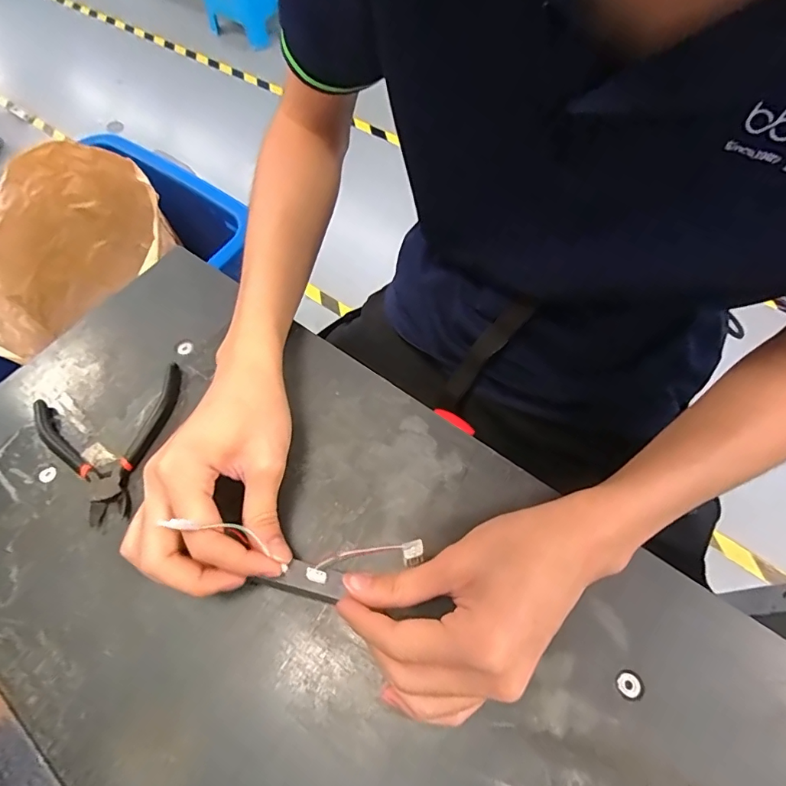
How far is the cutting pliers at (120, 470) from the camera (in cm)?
34.6
